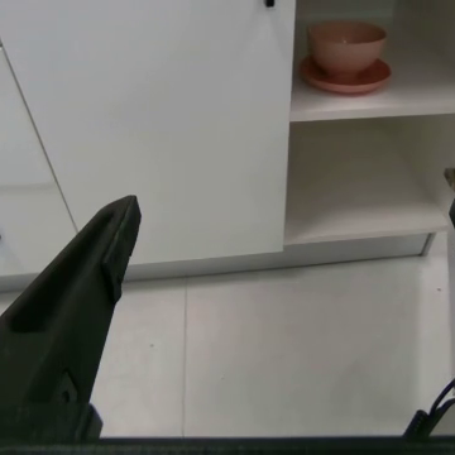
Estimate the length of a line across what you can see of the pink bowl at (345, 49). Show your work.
Actual span ≈ 12.9 cm
Edges: (310, 49), (382, 49)
Span in the image = 382 - 310 = 72 px
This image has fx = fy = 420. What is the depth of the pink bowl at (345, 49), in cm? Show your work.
Depth = focal length · actual span / span in the image = 420 · 12.9 / 72 = 75.2 cm
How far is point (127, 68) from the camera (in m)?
0.579
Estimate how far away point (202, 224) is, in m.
0.787
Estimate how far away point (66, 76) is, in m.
0.578
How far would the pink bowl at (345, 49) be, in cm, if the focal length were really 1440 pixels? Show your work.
Depth = focal length · actual span / span in the image = 1440 · 12.9 / 72 = 258.0 cm
